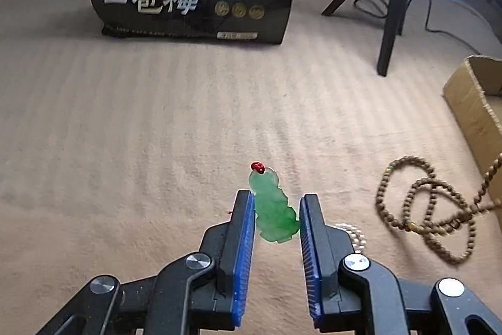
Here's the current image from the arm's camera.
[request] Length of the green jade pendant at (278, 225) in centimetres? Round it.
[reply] 3
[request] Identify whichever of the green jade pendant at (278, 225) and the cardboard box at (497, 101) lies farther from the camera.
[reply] cardboard box
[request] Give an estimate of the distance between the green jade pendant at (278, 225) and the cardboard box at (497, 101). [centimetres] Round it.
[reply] 42
